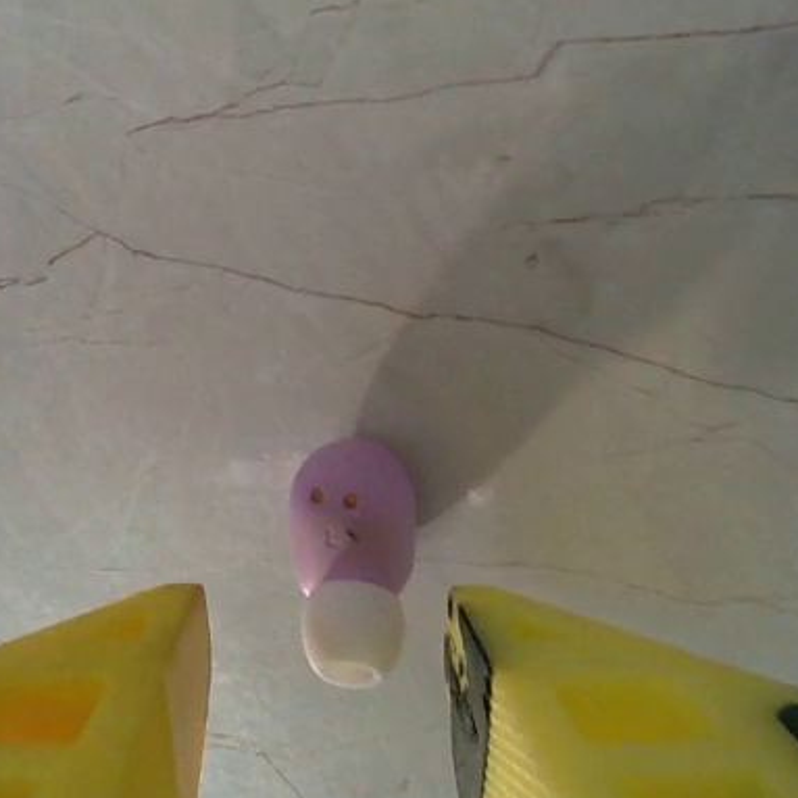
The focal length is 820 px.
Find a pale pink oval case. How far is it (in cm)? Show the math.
Location: (353, 492)
Edge pixels: (353, 438), (353, 686)
Size in the image = 686 − 438 = 248 px
Physical size ≈ 2.8 cm
Depth = focal length × physical size / size in the image = 820 × 2.8 / 248 = 9.3 cm
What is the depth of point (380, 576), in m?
0.093
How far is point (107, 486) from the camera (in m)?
0.124
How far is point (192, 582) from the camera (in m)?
0.123
